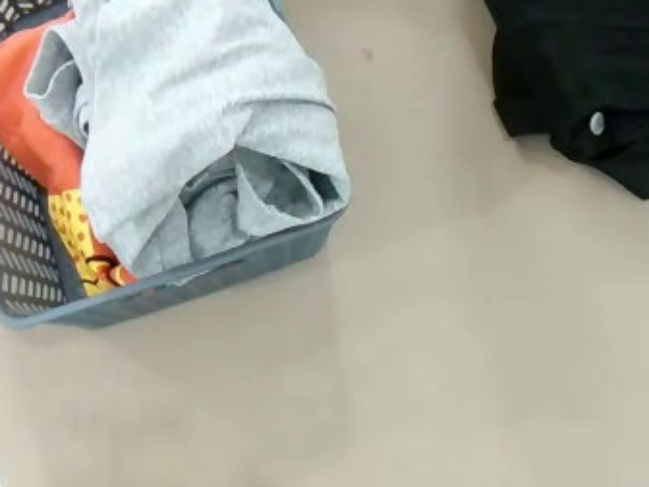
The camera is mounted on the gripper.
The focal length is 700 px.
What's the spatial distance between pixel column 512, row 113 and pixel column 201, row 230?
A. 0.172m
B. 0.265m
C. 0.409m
B
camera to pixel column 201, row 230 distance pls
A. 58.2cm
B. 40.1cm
B
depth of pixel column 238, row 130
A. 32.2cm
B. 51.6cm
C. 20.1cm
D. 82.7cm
A
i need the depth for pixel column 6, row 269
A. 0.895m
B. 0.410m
B
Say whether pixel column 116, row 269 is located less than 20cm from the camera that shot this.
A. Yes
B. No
B
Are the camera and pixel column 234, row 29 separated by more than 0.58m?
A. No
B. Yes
A
